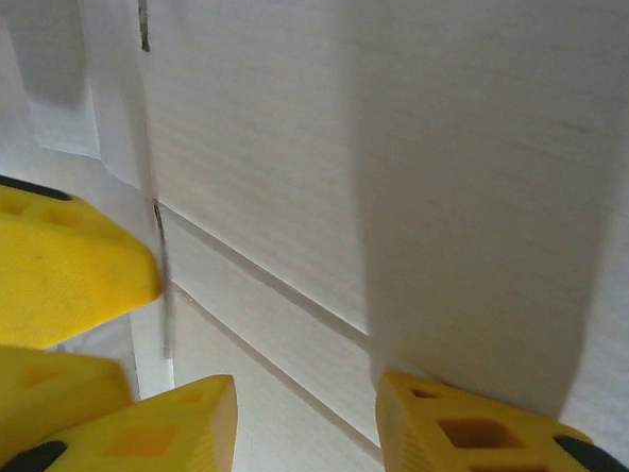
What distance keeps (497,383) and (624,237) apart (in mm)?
34

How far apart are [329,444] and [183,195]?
8.4cm

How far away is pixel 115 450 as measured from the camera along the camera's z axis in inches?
2.53

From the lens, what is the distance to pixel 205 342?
0.146 m

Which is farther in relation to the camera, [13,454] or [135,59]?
[135,59]

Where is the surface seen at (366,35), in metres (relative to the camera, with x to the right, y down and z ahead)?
(0.009, -0.034, 0.071)

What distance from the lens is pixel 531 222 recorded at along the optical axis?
64 millimetres

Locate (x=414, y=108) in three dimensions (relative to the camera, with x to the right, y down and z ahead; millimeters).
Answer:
(17, -21, 70)

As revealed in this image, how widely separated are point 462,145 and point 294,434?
101mm

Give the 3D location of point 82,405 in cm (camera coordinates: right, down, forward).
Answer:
(-3.9, 2.8, 6.8)

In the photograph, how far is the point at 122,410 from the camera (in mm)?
72

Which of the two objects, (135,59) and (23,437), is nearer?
(23,437)

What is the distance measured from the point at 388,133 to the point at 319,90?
17 mm

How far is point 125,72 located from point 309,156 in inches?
2.92

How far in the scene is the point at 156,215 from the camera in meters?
0.140

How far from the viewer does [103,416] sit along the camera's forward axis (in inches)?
2.76

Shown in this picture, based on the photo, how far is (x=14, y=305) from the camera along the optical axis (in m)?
0.110

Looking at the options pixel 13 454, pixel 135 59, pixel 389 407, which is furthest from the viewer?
pixel 135 59

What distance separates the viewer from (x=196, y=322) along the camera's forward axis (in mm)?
146

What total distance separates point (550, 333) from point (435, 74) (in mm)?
45

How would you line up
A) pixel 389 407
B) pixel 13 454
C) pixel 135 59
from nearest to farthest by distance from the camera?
pixel 13 454 < pixel 389 407 < pixel 135 59

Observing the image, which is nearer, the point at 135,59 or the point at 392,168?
the point at 392,168

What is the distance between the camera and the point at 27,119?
194mm
